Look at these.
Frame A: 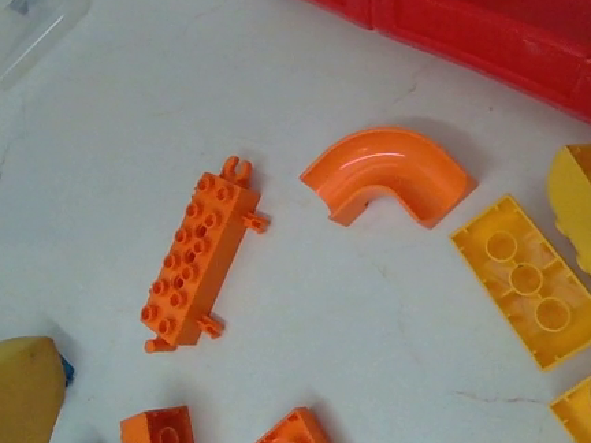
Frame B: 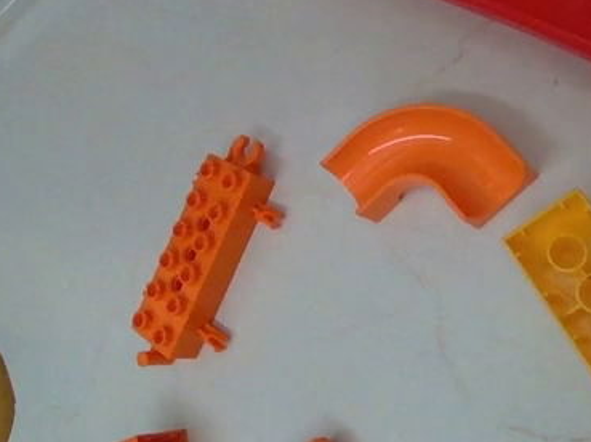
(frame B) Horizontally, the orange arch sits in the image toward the right.
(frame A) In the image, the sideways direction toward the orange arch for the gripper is right.
